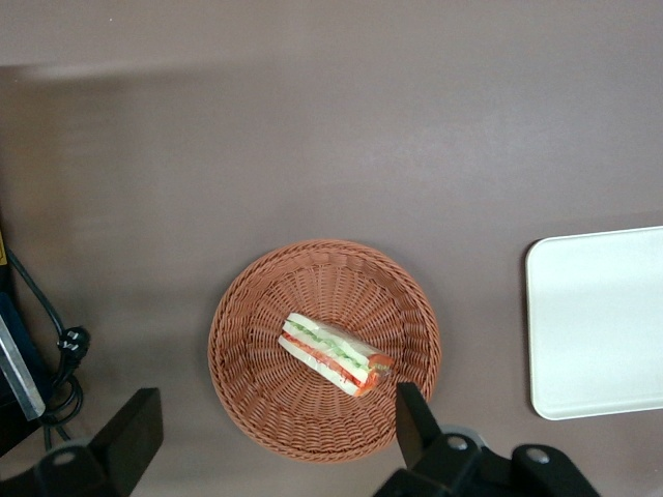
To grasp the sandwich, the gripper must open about 5.6 cm.
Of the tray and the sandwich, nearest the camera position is the sandwich.
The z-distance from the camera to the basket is 53.3 cm.
